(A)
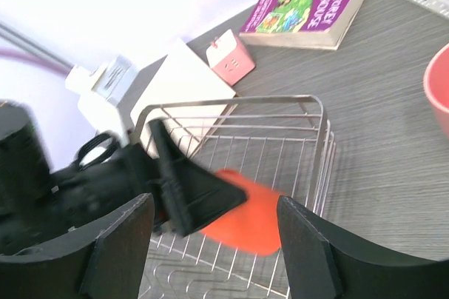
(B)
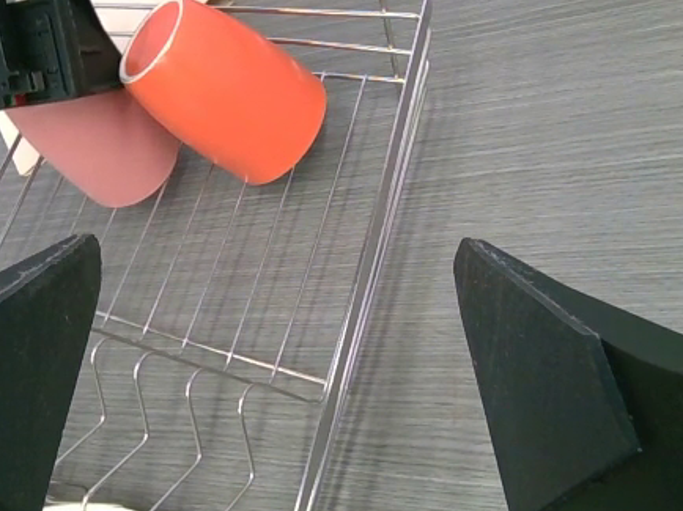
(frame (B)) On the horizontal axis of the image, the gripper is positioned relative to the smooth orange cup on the right.
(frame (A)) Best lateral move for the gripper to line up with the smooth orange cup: right.
